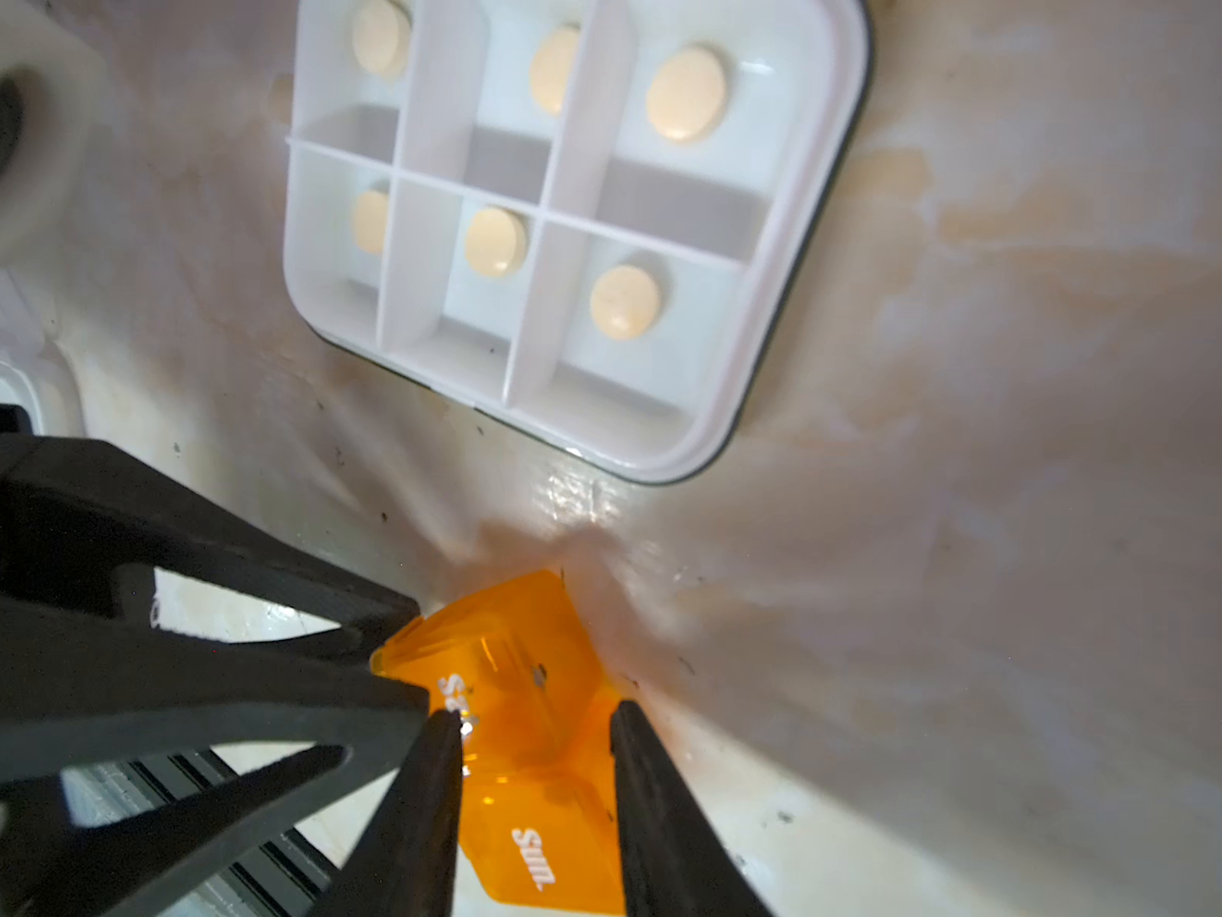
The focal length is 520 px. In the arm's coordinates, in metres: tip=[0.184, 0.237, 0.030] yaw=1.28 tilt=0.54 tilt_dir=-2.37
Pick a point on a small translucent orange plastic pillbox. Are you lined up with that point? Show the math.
Small translucent orange plastic pillbox: pixel (505, 663)
Going straight down, the gripper lands at: (546, 739)
Gap right in the image ~ -0.009 m
Gap up in the image ~ 0.013 m
Image right, in the arm's axes = (cos(yaw), sin(yaw)) = (cos(1.28), sin(1.28)) = (0.287, 0.958)
Image up, in the arm's axes = (-sin(yaw), cos(yaw)) = (-0.958, 0.287)
Move = gap right * image right + gap up * image up = -0.009 * (0.287, 0.958) + 0.013 * (-0.958, 0.287) = (-0.015, -0.005) m
New position = tip + move = (0.184, 0.237) + (-0.015, -0.005) = (0.169, 0.232) m
Length of the move = sqrt((-0.015)**2 + (-0.005)**2) = 0.016 m
Lined up (within 0.02 m)? 0.016 < 0.02, so yes
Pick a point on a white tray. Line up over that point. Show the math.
White tray: pixel (704, 212)
Going straight down, the gripper lands at: (546, 739)
Gap right in the image ~ 0.019 m
Gap up in the image ~ 0.087 m
Image right, in the arm's axes = (cos(yaw), sin(yaw)) = (cos(1.28), sin(1.28)) = (0.287, 0.958)
Image up, in the arm's axes = (-sin(yaw), cos(yaw)) = (-0.958, 0.287)
Move = gap right * image right + gap up * image up = 0.019 * (0.287, 0.958) + 0.087 * (-0.958, 0.287) = (-0.078, 0.043) m
New position = tip + move = (0.184, 0.237) + (-0.078, 0.043) = (0.106, 0.280) m
Length of the move = sqrt((-0.078)**2 + 0.043**2) = 0.089 m
Lined up before the move (within 0.02 m)? 0.089 >= 0.02, so no
